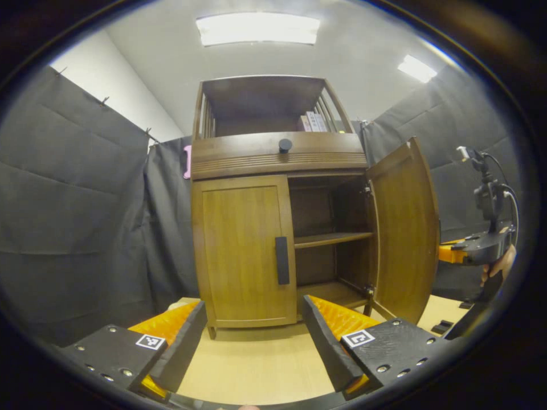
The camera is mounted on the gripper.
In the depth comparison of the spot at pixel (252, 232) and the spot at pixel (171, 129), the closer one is the spot at pixel (252, 232).
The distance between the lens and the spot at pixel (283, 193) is 35.0 centimeters.
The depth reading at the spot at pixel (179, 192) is 77.8 centimeters.
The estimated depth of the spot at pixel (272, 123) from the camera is 64.4 centimeters.
